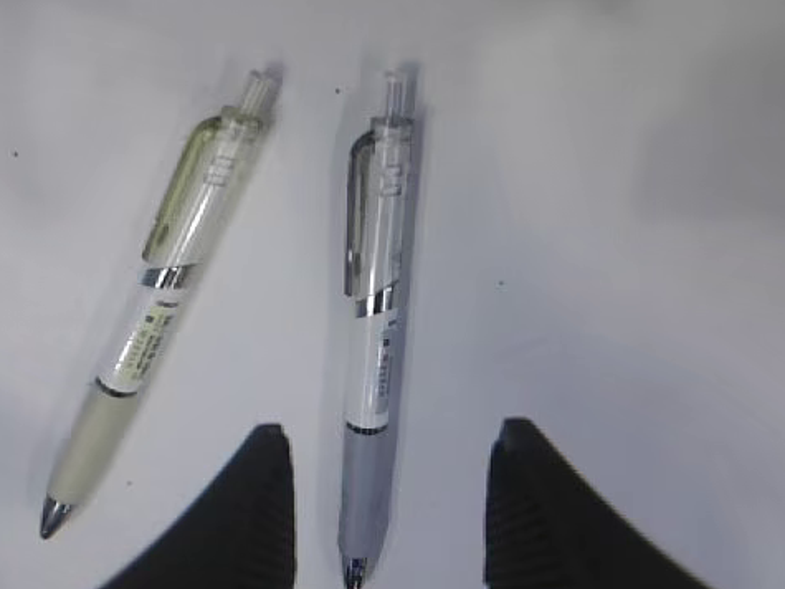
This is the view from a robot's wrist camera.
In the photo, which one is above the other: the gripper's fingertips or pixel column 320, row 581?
The gripper's fingertips
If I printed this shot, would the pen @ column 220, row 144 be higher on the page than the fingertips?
Yes
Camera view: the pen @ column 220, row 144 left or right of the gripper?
Left
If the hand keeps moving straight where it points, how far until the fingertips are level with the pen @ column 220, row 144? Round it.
10cm
